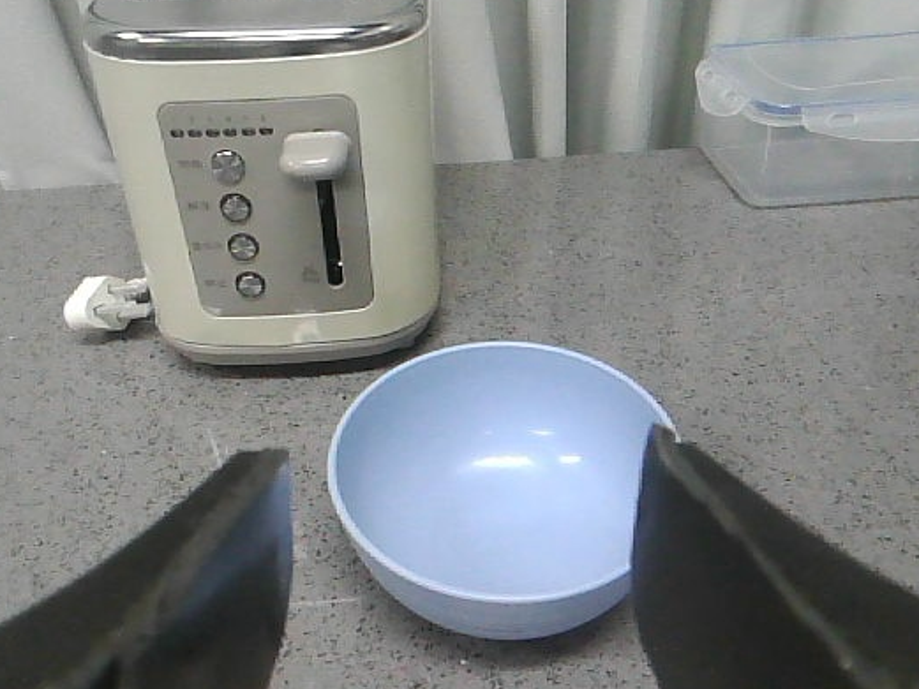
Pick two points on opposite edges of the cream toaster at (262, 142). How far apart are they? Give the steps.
Physical size: about 14.1 cm
Edge pixels: (113, 149), (432, 135)
Apparent size = sqrt((432 - 113)^2 + (149 - 135)^2) = 319 px
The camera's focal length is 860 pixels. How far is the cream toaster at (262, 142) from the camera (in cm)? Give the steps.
Distance from the camera = focal length * physical size / apparent size = 860 * 14.1 / 319 = 38.0 cm
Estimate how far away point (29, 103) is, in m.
0.610
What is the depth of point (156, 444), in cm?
41.4
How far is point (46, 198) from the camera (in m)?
0.629
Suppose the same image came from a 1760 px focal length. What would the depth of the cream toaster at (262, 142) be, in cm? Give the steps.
Distance from the camera = focal length * physical size / apparent size = 1760 * 14.1 / 319 = 77.8 cm
